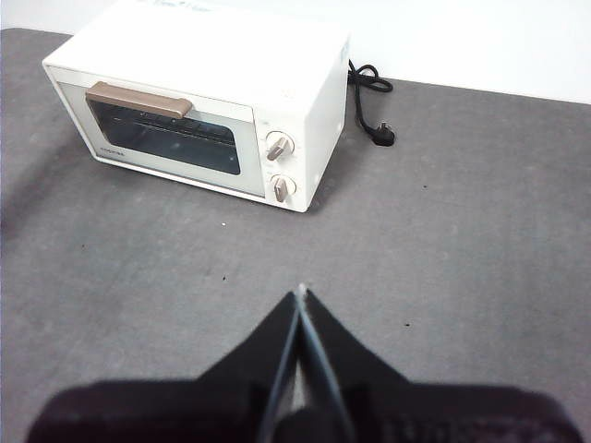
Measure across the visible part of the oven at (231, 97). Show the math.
Physical span ≈ 41.7 cm
Edges: (51, 53), (344, 125)
Span in pixels = √((344 − 51)² + (125 − 53)²) = 302 px
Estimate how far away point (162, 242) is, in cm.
60.2
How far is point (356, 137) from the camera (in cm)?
74.0
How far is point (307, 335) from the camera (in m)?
0.11
